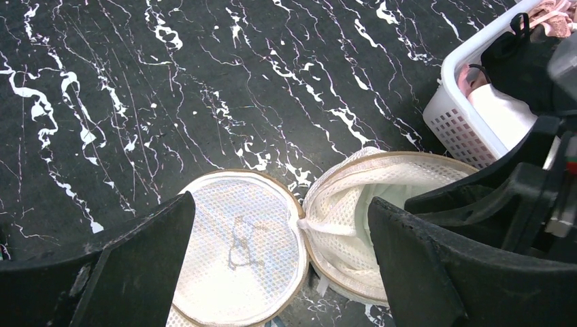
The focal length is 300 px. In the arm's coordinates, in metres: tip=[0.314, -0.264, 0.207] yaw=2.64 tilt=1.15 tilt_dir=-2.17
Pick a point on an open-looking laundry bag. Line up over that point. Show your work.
Open-looking laundry bag: at (251, 248)
Spot straight below the gripper: (250, 225)
Offset right in the image ≈ 0.002 m
Offset up in the image ≈ -0.024 m
Image right, in the arm's axes = (cos(yaw), sin(yaw)) = (cos(2.64), sin(2.64)) = (-0.877, 0.481)
Image up, in the arm's axes = (-sin(yaw), cos(yaw)) = (-0.481, -0.877)
Move = offset right × image right + offset up × image up = 0.002 × (-0.877, 0.481) + (-0.024) × (-0.481, -0.877) = (0.010, 0.022) m
Target = tip + move = (0.314, -0.264) + (0.010, 0.022) = (0.324, -0.242) m
Distance to move = √(0.010² + 0.022²) = 0.024 m
Lined up to begin with (within 0.02 m)? 0.024 ≥ 0.02, so no
